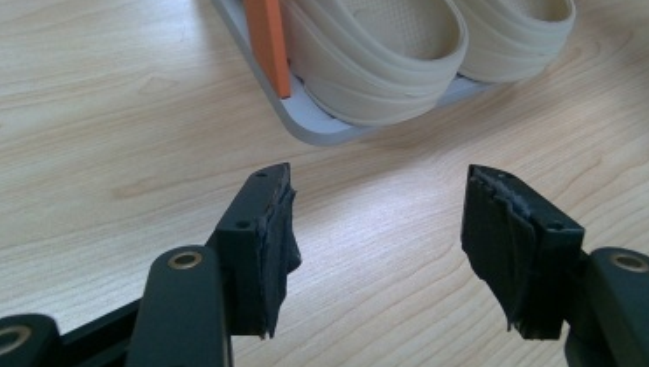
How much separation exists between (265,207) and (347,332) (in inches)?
4.48

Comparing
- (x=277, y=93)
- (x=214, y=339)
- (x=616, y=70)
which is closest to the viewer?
(x=214, y=339)

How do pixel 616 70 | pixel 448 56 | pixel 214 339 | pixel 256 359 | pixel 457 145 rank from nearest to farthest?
1. pixel 214 339
2. pixel 256 359
3. pixel 448 56
4. pixel 457 145
5. pixel 616 70

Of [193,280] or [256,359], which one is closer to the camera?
[193,280]

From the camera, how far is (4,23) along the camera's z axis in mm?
212

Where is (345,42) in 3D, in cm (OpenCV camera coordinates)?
(1.0, -6.8, 18.5)

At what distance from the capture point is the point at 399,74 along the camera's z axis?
0.604ft

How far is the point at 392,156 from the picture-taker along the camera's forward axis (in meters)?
0.230

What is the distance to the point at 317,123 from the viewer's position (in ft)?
0.703

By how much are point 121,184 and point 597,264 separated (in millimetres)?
188

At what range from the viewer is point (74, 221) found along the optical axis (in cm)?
17.1

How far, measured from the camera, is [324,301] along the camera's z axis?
0.179 meters

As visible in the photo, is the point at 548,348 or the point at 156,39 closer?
the point at 548,348

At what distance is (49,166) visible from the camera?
180 millimetres

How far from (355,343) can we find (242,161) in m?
0.108

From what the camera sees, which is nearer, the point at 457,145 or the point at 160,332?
the point at 160,332

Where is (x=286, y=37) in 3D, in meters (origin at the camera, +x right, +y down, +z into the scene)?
(-0.021, -0.082, 0.215)

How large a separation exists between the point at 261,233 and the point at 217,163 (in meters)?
0.133

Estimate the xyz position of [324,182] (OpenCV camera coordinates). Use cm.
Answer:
(0.0, 0.0, 21.0)

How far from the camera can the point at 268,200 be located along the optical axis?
0.086 m

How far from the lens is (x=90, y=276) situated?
16.2 centimetres

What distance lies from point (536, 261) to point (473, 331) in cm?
13.6
